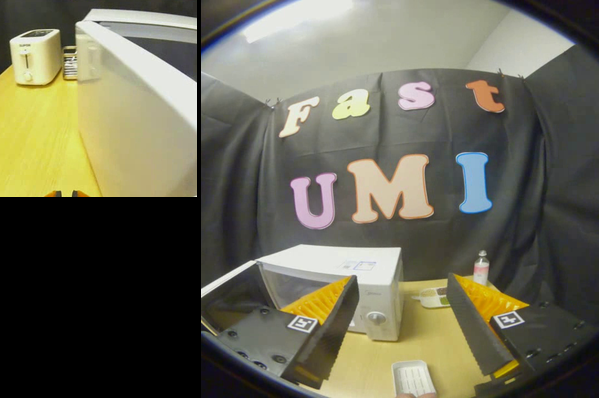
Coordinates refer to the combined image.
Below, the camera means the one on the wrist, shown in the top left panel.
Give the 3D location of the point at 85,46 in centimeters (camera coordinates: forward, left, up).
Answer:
(27.0, 1.6, 7.8)

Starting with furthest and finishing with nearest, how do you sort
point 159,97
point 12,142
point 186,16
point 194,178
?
point 186,16, point 12,142, point 159,97, point 194,178

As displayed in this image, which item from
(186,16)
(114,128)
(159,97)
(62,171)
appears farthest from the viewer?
(186,16)

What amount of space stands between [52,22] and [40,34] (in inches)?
5.45

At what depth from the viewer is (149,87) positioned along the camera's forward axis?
0.130 metres

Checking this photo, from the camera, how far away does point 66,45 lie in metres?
0.772

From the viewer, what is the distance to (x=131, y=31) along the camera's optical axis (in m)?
0.321

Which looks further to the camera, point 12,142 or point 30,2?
point 30,2

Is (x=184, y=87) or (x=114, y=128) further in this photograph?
(x=114, y=128)

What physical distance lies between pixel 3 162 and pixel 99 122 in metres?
0.209

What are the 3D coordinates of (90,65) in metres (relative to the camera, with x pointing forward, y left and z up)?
(0.258, 0.009, 0.046)

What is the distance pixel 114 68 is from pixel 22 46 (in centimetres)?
43.4

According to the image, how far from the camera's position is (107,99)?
0.213 m

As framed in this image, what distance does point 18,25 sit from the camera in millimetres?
726

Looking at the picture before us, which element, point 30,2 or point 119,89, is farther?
point 30,2

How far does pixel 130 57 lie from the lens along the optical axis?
6.49 inches

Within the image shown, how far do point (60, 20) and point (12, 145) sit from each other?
56.1cm

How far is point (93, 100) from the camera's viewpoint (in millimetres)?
271

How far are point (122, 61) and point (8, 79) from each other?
1.935ft

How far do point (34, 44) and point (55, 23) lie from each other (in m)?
0.252

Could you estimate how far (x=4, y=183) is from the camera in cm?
28.7

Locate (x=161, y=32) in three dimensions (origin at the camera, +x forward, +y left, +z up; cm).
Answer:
(31.8, -10.5, 12.0)

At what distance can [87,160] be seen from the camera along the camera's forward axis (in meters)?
0.352
